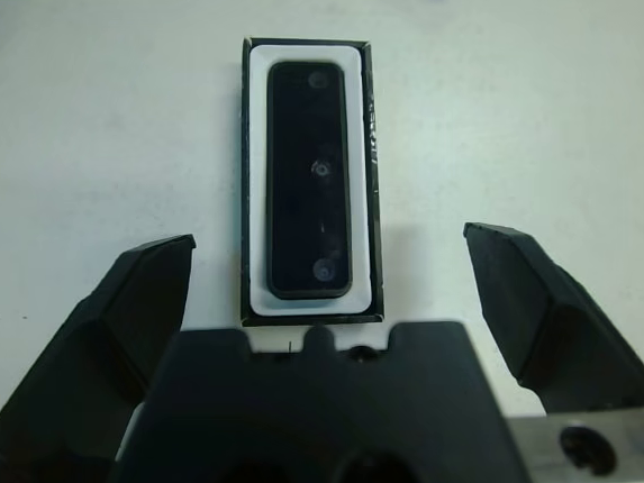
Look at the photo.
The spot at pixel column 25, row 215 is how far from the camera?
134 millimetres

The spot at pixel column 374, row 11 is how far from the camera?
161 millimetres

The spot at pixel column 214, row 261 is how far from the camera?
136 millimetres

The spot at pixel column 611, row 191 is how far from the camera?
154 millimetres

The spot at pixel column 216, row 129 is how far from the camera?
145 millimetres

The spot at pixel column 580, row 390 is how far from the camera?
69 millimetres

